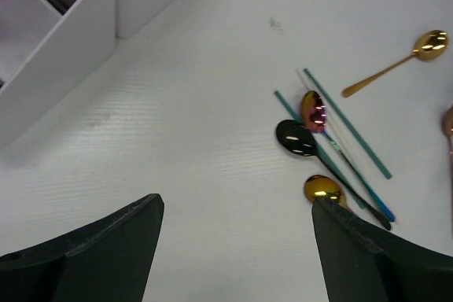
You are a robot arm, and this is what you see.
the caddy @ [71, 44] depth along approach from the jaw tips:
12.0 centimeters
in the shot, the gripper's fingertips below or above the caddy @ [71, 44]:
below
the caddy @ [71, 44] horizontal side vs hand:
left
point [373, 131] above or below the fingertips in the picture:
above
